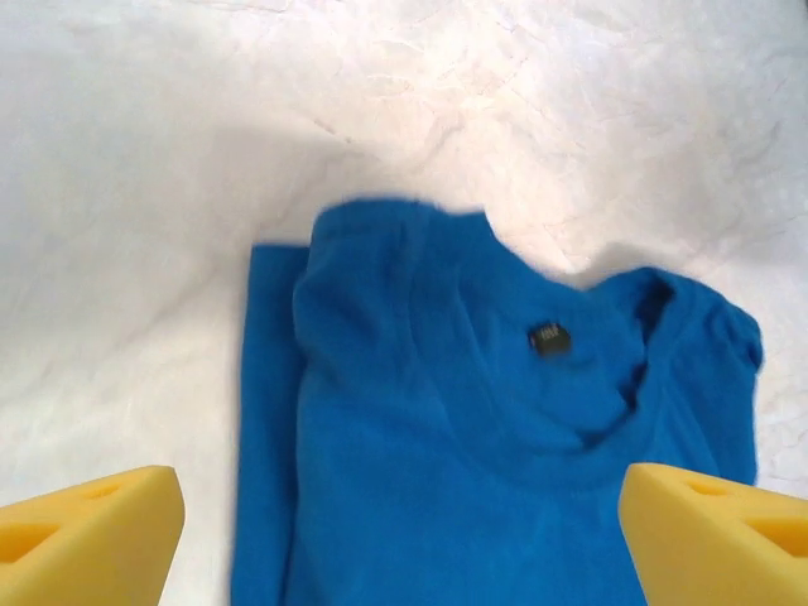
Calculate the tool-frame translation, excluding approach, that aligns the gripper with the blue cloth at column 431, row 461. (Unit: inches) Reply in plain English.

In the gripper's frame, pointing the fingers straight at the blue cloth at column 431, row 461 calls for a shift of 0.5 in right and 2.2 in down.

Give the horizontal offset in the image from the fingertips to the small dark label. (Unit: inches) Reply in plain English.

Taken left-right from the claw, the small dark label is located 2.5 in right.

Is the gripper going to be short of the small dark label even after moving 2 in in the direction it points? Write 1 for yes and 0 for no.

1

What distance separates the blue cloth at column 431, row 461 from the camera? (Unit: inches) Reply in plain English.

In camera coordinates, the blue cloth has a depth of 6.9 in.

